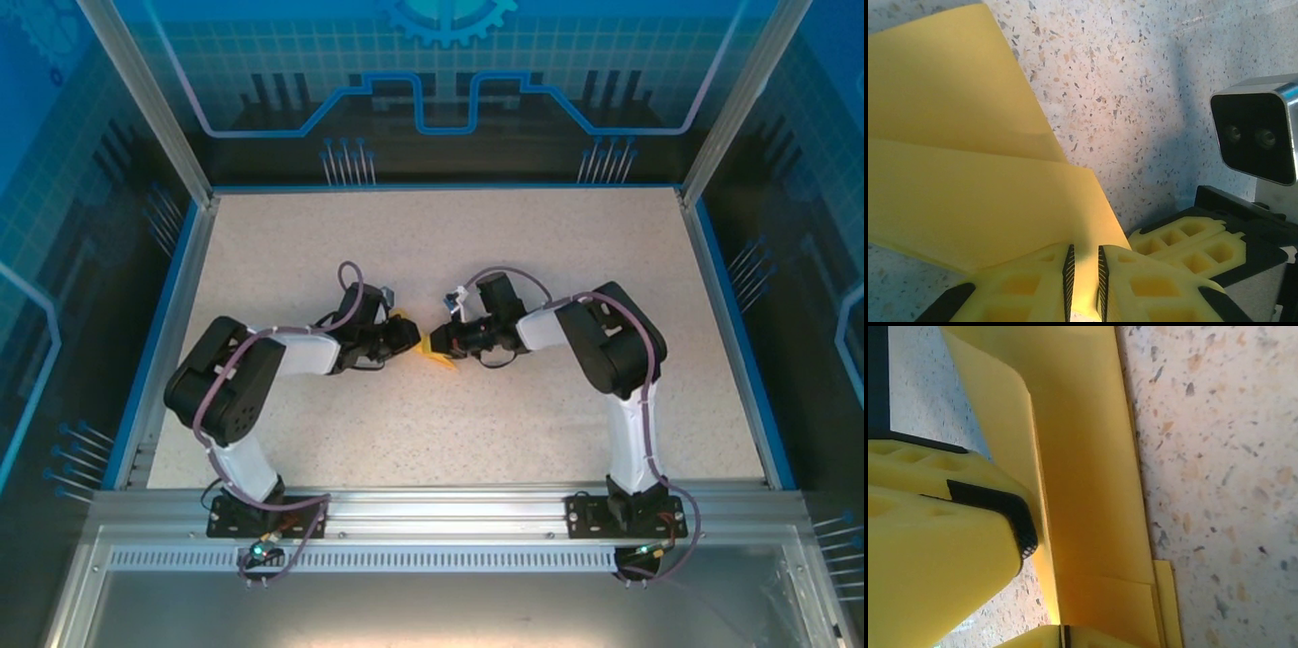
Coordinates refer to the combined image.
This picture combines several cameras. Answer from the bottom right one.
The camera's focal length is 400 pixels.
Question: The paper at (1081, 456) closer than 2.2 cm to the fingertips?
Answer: no

